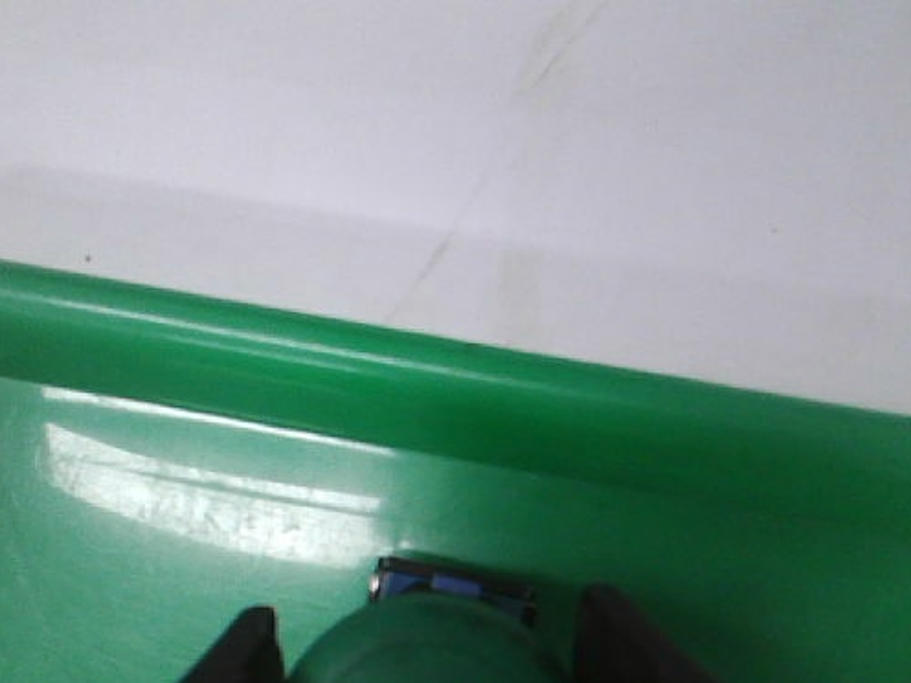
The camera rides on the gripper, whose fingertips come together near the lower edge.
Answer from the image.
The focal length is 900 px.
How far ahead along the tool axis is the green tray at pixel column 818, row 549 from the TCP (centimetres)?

6.4 centimetres.

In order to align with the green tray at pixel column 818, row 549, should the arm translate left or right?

Right.

